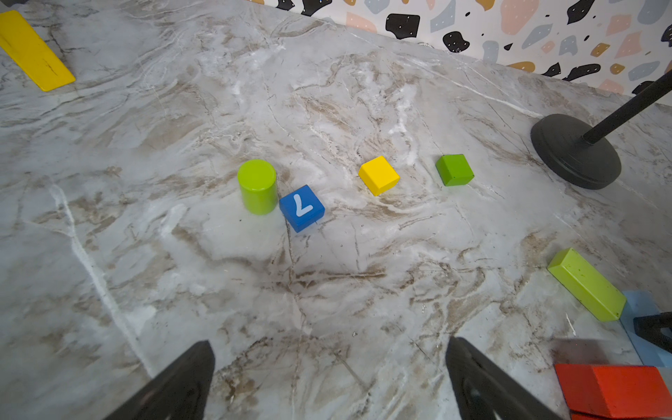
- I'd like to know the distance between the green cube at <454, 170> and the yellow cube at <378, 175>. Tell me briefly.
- My estimate is 8.9cm.
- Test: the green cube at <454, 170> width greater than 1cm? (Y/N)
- Y
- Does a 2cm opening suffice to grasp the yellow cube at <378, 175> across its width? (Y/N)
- N
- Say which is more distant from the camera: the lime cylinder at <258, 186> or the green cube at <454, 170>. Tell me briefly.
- The green cube lies farther out.
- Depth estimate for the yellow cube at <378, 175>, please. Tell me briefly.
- The depth is 23.8cm.
